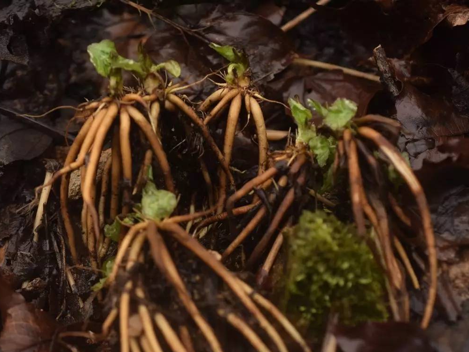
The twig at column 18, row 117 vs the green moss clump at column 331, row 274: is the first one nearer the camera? No.
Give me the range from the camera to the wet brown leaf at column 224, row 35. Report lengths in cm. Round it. Roughly 39 cm.
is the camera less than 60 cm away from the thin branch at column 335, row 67 Yes.
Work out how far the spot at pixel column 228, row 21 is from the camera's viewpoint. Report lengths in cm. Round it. Roughly 39 cm.
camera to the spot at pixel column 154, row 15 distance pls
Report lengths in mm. Roughly 394 mm.
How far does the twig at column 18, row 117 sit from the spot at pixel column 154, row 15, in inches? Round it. Roughly 4 in.
